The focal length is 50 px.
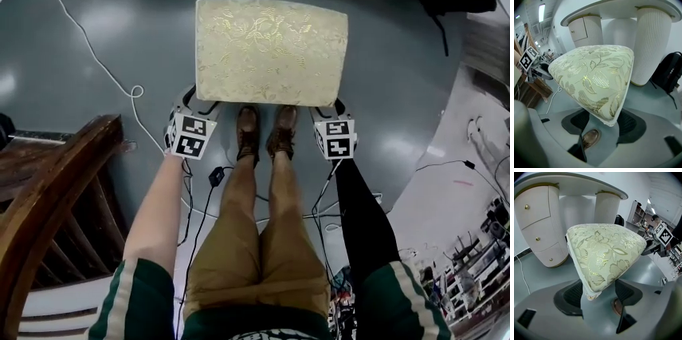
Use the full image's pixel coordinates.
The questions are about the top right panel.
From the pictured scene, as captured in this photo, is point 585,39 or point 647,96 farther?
point 585,39

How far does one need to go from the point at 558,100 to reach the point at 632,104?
0.78m

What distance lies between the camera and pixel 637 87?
44.6 cm

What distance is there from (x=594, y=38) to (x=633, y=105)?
786mm

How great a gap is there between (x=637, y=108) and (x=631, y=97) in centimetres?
11.8

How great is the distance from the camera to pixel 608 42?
717 millimetres

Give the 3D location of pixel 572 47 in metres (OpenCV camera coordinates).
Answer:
(-0.973, -1.350, 1.508)

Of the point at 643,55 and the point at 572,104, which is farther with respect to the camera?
the point at 572,104

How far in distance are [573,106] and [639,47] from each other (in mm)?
749

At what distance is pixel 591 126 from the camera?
31.7 cm

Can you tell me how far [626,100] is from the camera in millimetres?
392

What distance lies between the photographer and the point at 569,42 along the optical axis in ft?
4.61

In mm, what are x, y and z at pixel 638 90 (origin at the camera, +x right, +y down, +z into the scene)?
(425, 69, 419)

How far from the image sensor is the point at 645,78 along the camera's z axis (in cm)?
35.3

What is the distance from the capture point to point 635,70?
1.254 ft

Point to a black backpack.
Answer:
[669, 75]

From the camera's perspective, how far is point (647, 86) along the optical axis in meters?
0.42

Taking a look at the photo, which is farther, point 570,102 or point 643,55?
point 570,102
